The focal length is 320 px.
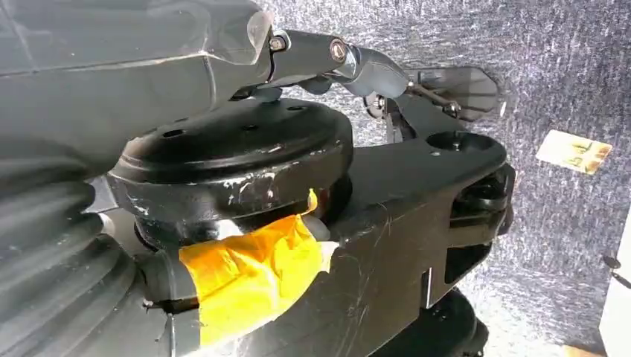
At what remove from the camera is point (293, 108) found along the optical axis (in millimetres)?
161

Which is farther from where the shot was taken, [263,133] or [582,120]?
[582,120]

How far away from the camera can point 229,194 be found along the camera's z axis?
0.382 ft

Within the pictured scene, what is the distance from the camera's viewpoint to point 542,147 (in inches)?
22.73

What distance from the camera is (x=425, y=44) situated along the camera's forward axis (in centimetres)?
57.8

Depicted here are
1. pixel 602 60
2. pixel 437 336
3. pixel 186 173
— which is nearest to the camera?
pixel 186 173

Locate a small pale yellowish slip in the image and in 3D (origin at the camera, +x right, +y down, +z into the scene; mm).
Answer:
(573, 151), at (440, -58, 560)

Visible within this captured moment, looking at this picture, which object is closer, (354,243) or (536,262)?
(354,243)

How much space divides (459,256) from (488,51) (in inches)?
17.80

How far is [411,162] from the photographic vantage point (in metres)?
0.213

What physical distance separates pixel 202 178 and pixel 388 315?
0.452 feet

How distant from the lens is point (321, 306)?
15.4cm

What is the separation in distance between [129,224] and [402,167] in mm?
157

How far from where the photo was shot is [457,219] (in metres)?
0.214

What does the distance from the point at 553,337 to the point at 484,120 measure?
0.569 m

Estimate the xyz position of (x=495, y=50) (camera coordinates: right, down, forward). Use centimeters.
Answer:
(29.0, -22.7, 53.8)

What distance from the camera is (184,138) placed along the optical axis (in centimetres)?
13.0

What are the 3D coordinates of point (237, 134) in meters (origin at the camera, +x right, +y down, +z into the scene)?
(-0.036, -0.021, 0.133)
